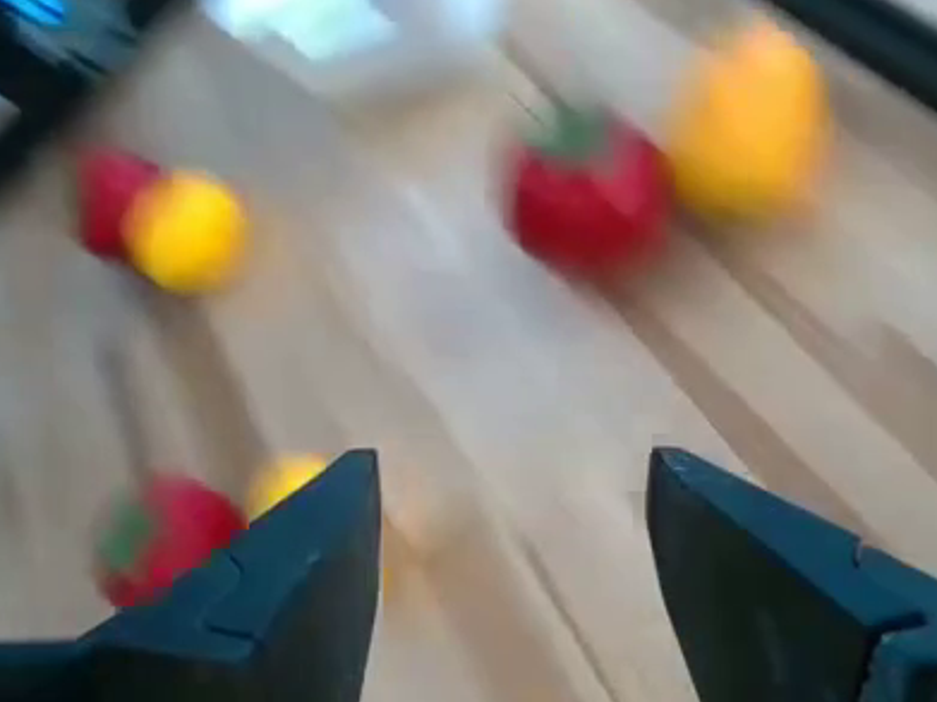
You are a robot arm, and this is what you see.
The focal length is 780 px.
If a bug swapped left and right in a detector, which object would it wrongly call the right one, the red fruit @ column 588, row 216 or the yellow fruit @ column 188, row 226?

the yellow fruit

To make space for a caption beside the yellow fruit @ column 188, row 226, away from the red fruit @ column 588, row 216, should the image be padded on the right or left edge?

left

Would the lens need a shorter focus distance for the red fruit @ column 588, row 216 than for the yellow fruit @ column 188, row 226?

yes

